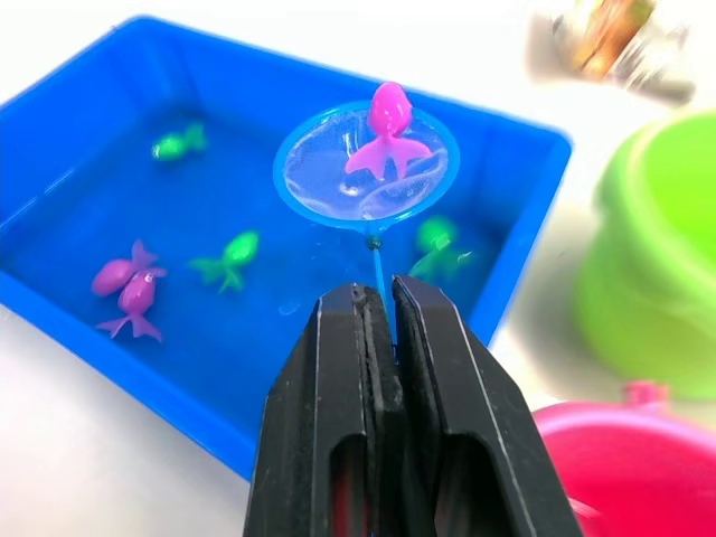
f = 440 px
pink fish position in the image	(x=386, y=133)
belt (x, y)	Not in view.
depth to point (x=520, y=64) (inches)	14.5
